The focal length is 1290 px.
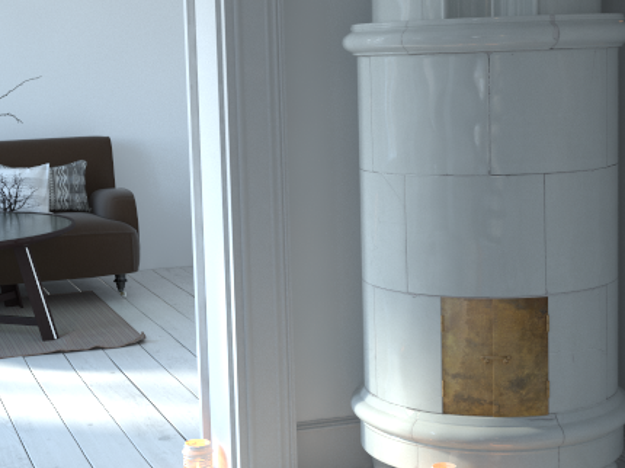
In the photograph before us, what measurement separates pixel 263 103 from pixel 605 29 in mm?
947

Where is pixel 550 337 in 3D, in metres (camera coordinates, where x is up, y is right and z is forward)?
(-0.27, 0.61, 3.39)

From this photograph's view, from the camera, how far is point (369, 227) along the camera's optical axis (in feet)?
11.7

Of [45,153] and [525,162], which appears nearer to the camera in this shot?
[525,162]

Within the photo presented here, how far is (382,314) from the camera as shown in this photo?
354 cm

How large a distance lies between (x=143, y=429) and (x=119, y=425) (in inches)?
4.3

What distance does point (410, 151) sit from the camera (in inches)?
133

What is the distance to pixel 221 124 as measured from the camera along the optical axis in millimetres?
3655

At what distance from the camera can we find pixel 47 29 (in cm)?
736

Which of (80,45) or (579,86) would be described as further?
(80,45)

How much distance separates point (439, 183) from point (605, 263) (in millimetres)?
508

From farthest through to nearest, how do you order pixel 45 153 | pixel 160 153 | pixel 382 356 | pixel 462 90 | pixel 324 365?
pixel 160 153
pixel 45 153
pixel 324 365
pixel 382 356
pixel 462 90

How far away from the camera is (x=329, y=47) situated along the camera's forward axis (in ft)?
12.3

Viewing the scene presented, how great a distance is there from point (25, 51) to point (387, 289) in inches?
174

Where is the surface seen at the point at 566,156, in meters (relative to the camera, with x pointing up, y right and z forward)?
(0.20, 0.64, 3.34)

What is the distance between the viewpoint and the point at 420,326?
11.3ft

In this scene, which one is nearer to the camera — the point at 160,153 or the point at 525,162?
the point at 525,162

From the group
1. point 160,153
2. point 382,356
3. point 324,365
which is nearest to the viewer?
point 382,356

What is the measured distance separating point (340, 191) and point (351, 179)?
1.8 inches

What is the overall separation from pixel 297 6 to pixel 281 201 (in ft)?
1.85

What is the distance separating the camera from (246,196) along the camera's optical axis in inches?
144

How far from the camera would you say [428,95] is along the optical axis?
3335mm

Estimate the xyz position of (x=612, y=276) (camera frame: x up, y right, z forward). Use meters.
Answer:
(-0.11, 0.80, 3.53)
